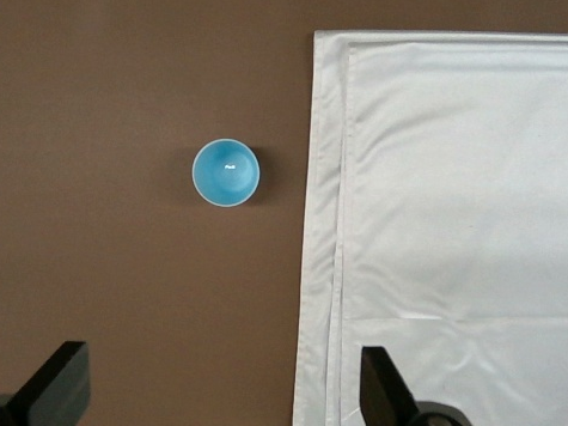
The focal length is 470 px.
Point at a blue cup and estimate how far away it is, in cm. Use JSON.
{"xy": [225, 168], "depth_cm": 60.4}
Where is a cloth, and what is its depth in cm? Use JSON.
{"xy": [468, 249], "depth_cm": 59.0}
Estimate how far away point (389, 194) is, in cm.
59.2
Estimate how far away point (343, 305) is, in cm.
60.3
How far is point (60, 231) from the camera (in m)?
0.624
